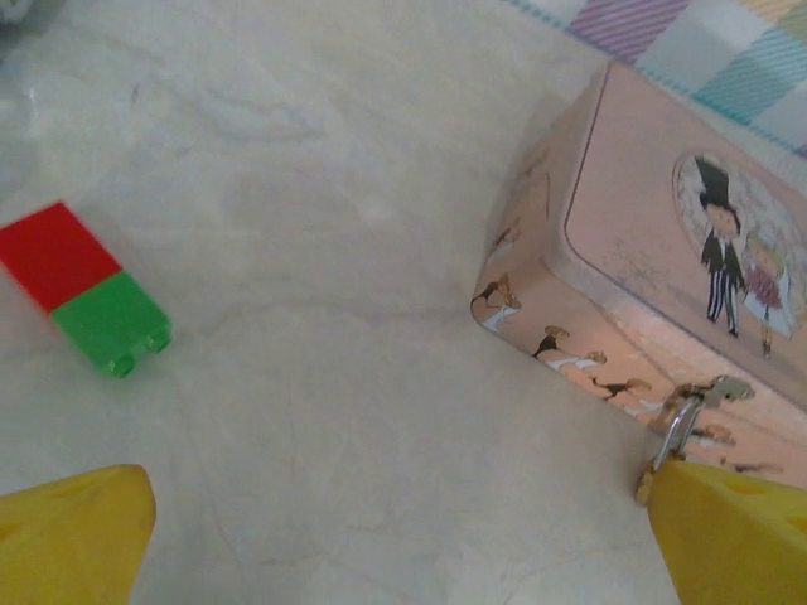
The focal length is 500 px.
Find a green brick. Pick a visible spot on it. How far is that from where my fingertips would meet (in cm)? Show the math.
Where the fingertips would meet: at (400, 491), depth ≈ 9.3 cm
Green brick: at (114, 322), depth ≈ 18.8 cm
Ahead = object depth − fingertip depth = 18.8 − 9.3 = 9.5 cm
Right of the fingertips ≈ -10.9 cm
Down from the fingertips ≈ -2.8 cm
Straight-line distance = √(ahead² + right² + down²) = √(9.5² + (-10.9)² + (-2.8)²) = 14.7 cm
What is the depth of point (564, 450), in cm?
28.3
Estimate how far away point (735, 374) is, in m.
0.247
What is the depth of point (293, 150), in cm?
29.1
